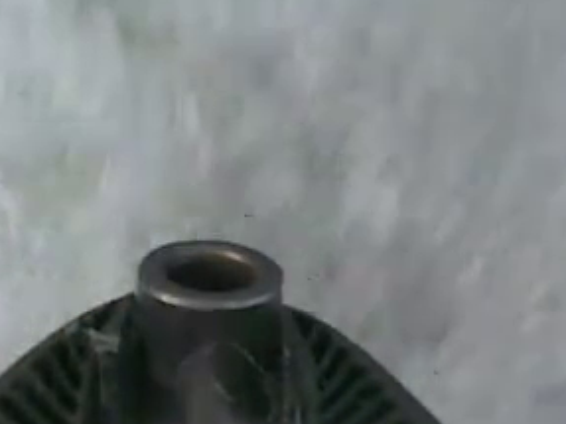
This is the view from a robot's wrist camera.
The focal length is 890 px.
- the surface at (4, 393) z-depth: 4.0in
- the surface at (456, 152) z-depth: 5.3in
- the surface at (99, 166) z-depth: 5.2in
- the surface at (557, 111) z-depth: 5.3in
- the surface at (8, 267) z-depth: 5.2in
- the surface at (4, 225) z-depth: 5.2in
